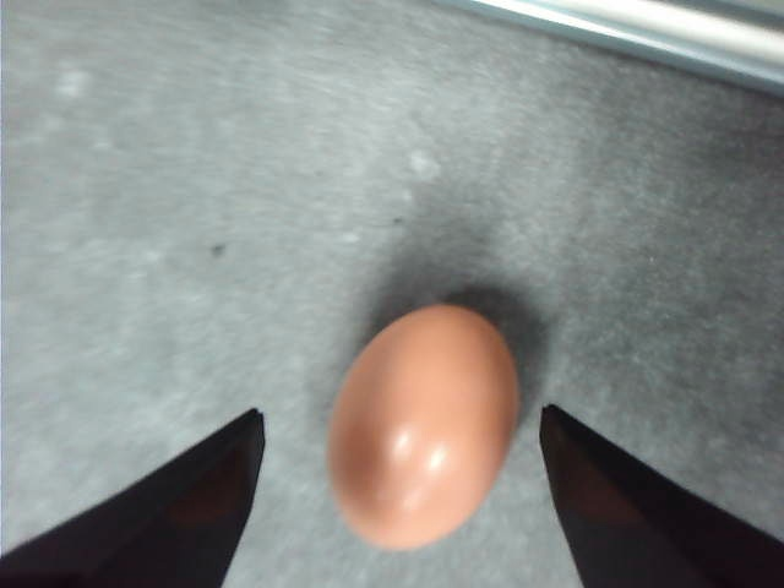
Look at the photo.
The gripper is lined up with the egg once it moves 0.004 m right and 0.002 m up.
The egg is at a depth of 0.120 m.
